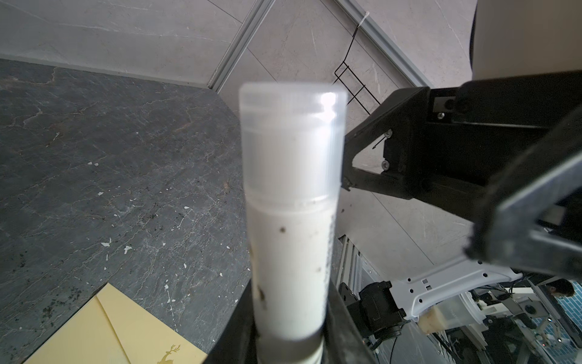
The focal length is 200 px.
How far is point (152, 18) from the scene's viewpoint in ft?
1.53

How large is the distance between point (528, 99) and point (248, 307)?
0.457ft

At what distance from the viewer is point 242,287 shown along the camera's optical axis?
362 millimetres

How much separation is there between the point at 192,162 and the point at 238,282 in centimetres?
26.3

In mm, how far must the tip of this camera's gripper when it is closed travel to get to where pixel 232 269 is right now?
318

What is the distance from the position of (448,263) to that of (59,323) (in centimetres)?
55.2

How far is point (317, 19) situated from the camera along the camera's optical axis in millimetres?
628

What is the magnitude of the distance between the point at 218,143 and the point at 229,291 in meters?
0.36

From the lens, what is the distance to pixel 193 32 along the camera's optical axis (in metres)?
0.57

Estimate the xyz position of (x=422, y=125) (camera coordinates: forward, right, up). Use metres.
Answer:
(0.130, 0.085, 0.028)

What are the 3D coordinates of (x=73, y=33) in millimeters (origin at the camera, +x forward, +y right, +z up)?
(384, -413, 245)

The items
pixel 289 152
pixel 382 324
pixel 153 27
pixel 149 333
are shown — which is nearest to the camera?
pixel 289 152

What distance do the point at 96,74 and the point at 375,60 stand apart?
688 millimetres

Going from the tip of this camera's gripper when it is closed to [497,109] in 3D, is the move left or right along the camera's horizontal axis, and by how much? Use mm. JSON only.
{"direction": "right", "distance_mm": 99}

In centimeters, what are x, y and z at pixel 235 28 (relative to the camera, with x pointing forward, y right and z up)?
(67.0, -18.1, 44.4)

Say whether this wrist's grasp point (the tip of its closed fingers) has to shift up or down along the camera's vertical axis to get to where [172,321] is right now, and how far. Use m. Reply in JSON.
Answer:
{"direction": "down", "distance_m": 0.133}

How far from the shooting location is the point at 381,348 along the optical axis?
1.664 ft

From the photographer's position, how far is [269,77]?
0.73 m

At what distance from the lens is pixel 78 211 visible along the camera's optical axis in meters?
0.27

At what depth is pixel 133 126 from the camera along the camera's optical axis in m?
0.41

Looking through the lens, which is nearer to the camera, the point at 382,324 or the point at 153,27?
the point at 382,324

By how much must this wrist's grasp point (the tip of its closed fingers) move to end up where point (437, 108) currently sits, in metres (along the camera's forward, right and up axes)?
(0.034, 0.094, 0.088)

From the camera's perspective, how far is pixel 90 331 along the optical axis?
215 mm

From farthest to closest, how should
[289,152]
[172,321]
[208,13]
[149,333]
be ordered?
1. [208,13]
2. [172,321]
3. [149,333]
4. [289,152]

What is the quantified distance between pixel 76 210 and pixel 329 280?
352 mm

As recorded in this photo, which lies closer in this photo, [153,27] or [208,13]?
[153,27]

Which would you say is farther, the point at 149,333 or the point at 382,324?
the point at 382,324
